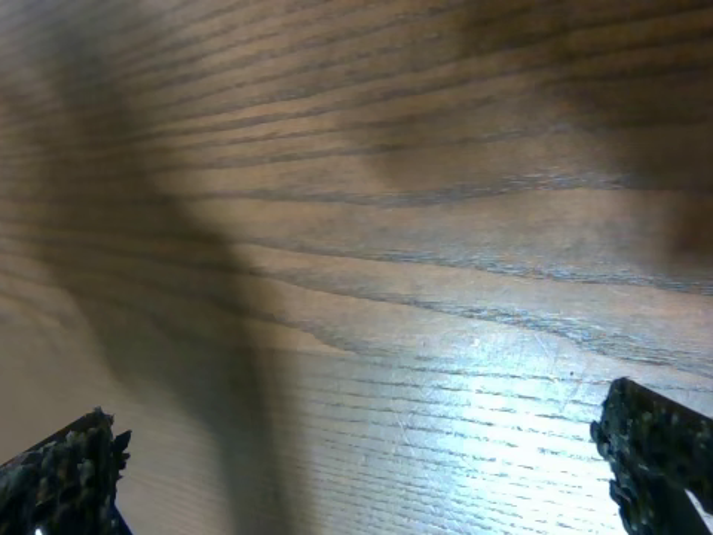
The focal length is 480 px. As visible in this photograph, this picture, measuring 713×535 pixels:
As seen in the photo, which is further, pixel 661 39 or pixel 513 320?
pixel 513 320

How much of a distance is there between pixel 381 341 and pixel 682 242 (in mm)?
89

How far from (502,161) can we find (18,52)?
0.233 metres

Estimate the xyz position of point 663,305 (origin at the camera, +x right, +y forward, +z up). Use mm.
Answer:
(76, 122, -9)

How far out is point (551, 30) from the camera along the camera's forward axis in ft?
0.393

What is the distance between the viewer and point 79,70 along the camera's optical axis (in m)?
0.205

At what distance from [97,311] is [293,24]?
0.172 metres

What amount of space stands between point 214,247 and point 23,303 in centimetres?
16.4

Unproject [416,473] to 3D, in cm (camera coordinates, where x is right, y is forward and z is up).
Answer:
(2.1, 16.7, -7.1)

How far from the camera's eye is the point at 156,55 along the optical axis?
0.182 metres

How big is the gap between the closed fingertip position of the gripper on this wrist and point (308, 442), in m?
0.101

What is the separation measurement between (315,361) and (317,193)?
6.2cm

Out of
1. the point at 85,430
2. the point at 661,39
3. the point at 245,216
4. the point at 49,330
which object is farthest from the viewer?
the point at 49,330

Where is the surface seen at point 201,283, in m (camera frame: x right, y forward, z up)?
(-0.064, 0.198, -0.006)

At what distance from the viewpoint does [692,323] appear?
0.120m

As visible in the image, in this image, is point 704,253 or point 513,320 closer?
point 704,253

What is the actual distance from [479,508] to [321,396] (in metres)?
0.065

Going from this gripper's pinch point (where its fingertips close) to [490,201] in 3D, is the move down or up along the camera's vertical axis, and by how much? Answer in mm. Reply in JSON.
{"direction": "up", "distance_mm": 53}

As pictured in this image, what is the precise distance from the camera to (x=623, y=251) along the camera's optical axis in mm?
123

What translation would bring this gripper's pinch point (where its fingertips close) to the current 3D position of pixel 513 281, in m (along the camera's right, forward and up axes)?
(0.048, 0.043, 0.030)

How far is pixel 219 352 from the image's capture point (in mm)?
202

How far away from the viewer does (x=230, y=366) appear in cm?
20.0

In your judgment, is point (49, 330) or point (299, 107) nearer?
point (299, 107)

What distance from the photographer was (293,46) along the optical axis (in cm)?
15.4

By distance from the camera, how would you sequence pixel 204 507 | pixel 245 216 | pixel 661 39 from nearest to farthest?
pixel 661 39 < pixel 245 216 < pixel 204 507

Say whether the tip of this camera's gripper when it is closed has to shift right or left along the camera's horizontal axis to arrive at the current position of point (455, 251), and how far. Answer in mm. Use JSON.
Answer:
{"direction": "right", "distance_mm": 33}

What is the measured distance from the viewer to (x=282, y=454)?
0.645 feet
